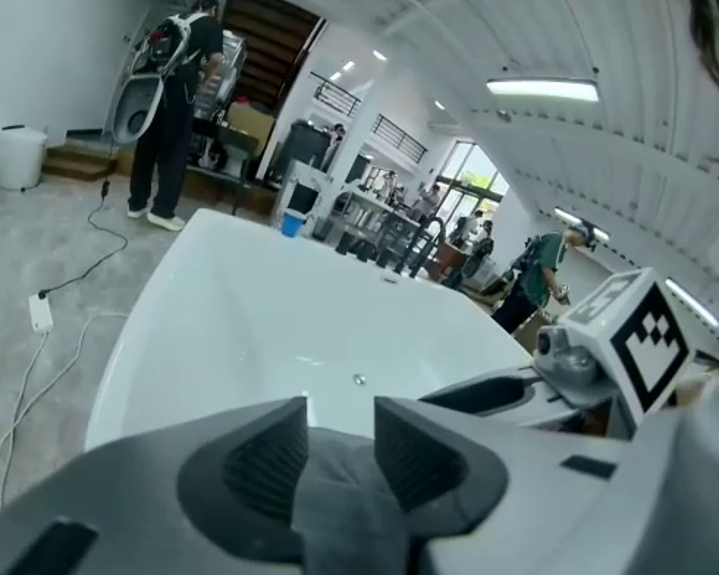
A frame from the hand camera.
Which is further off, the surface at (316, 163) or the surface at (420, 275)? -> surface at (420, 275)
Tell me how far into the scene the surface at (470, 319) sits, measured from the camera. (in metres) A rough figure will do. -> 1.2
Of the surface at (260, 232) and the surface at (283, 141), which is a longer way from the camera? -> surface at (283, 141)
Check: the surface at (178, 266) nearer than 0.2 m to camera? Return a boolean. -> false
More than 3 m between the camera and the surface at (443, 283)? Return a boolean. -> true
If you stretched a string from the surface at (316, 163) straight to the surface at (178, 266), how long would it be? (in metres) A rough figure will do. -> 2.9
